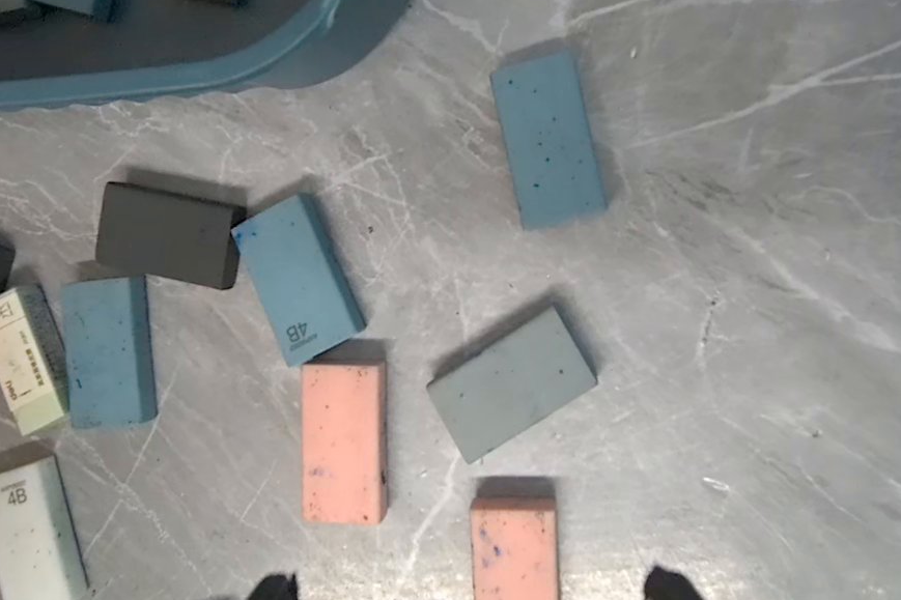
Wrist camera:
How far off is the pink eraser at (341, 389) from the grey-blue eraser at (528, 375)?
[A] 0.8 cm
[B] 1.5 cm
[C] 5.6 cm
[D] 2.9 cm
[C]

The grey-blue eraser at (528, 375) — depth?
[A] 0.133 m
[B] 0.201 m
[B]

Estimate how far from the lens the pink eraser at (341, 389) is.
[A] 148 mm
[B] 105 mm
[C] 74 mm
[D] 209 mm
[D]

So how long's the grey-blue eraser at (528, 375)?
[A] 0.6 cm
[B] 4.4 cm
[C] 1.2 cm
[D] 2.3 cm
[B]

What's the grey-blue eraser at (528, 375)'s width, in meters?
0.025 m.

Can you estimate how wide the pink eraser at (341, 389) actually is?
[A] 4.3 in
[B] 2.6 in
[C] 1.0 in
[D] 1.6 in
[C]

